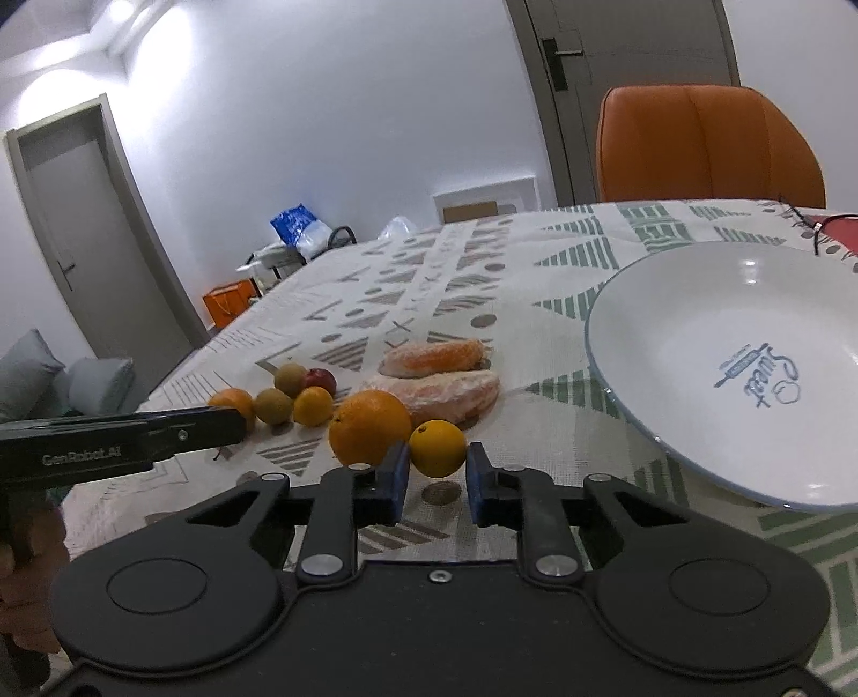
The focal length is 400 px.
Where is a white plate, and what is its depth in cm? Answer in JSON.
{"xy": [725, 349], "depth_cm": 18.2}
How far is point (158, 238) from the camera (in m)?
2.099
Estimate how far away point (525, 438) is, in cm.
18.7
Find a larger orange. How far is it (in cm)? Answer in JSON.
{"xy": [370, 420], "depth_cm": 18.1}
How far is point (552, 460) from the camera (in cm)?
17.1
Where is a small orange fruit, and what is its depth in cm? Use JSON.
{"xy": [234, 393], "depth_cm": 24.8}
